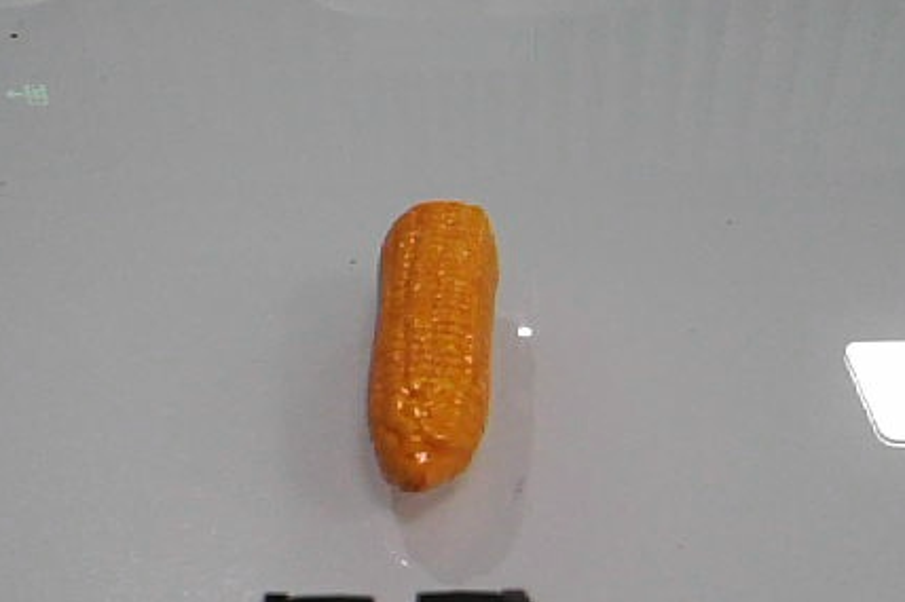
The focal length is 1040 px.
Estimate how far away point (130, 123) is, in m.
0.560
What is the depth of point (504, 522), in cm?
32.0
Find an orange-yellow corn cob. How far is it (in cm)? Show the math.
Pixel: (432, 345)
Edge pixels: (373, 343), (493, 351)
Span in pixels = √((493 − 373)² + (351 − 343)²) = 120 px
Actual span ≈ 3.9 cm
Distance from the camera = focal length × actual span ÷ span in pixels = 1040 × 3.9 ÷ 120 = 33.8 cm
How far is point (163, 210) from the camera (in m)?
0.485
